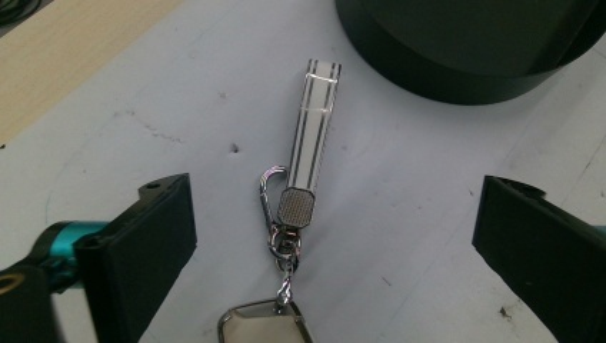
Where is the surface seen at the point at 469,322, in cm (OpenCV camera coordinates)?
(7.8, 7.0, 14.2)

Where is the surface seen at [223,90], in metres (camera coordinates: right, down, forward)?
(-0.044, -0.045, 0.173)

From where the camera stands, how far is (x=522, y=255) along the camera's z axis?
0.263ft

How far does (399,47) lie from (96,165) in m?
0.167

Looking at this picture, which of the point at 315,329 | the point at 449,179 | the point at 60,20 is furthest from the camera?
the point at 60,20

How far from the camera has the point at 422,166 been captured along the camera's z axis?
16.3cm

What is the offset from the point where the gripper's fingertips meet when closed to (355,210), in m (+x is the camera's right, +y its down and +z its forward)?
(0.016, 0.014, 0.043)

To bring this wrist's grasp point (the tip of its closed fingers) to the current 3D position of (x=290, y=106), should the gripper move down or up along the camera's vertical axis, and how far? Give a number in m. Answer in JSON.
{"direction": "up", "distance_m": 0.042}

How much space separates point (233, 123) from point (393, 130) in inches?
3.42

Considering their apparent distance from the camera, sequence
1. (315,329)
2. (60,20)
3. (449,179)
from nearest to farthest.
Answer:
1. (315,329)
2. (449,179)
3. (60,20)

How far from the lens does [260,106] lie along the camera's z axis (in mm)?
171

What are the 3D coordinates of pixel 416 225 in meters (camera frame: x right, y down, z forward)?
(0.057, 0.027, 0.154)

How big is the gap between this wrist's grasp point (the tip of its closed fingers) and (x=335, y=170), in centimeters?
5.0

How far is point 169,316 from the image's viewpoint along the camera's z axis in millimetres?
140

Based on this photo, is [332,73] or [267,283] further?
[332,73]

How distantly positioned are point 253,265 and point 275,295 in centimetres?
1.7

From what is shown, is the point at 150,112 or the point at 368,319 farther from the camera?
the point at 150,112

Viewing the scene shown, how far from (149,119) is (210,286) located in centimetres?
9.4

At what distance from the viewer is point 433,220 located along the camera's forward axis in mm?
155

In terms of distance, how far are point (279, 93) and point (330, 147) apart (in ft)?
0.140

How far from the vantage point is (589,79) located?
7.15 inches

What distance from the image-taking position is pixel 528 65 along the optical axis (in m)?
0.182

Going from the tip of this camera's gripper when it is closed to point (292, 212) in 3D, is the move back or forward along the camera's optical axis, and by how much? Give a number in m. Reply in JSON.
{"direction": "forward", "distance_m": 0.029}

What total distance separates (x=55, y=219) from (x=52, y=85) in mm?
88

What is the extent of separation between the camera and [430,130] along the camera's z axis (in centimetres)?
16.9

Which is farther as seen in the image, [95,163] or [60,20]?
[60,20]

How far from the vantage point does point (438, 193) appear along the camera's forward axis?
0.521 feet
